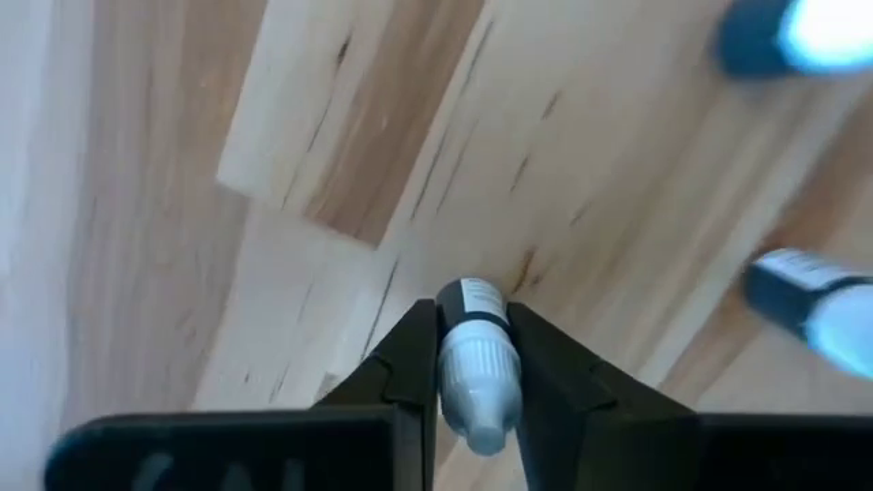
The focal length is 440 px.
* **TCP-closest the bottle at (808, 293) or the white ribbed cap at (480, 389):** the white ribbed cap
